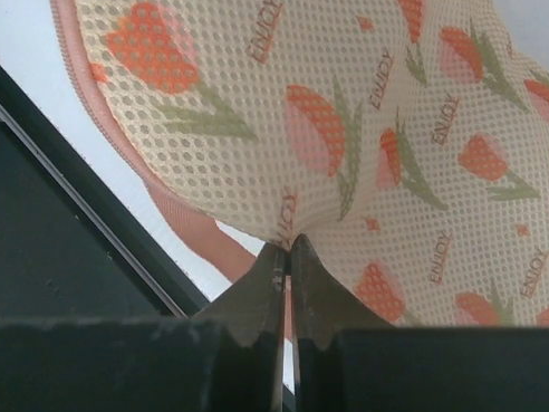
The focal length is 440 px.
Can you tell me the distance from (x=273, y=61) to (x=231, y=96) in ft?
0.06

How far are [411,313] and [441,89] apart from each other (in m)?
0.09

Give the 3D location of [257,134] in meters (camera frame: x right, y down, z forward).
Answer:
(-0.005, -0.020, 0.120)

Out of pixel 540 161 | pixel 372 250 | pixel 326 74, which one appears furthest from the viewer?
pixel 540 161

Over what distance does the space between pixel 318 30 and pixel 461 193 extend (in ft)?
0.31

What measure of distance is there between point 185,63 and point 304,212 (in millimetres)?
53

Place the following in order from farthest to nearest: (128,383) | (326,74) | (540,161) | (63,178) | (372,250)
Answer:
(63,178) → (540,161) → (372,250) → (326,74) → (128,383)

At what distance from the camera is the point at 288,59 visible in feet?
0.42

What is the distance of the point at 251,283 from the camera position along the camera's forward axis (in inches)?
3.94

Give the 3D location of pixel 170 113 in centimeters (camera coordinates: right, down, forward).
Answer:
(-2.6, -2.3, 11.0)

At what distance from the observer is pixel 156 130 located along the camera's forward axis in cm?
10.9

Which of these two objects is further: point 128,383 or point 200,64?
point 200,64

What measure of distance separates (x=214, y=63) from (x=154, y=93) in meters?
0.02

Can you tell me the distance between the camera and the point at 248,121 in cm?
11.9

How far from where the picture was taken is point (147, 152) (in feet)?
0.36

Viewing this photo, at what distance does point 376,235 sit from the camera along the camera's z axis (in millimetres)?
164

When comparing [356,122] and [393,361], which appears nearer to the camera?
[393,361]

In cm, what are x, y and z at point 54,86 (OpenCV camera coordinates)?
(-16.4, -8.9, 32.5)

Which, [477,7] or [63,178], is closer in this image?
[477,7]

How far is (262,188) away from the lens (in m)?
0.12

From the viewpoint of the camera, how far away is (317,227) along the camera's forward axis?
14.1 cm

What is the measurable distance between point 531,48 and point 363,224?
0.519ft

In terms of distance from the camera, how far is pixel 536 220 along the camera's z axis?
18.9 centimetres
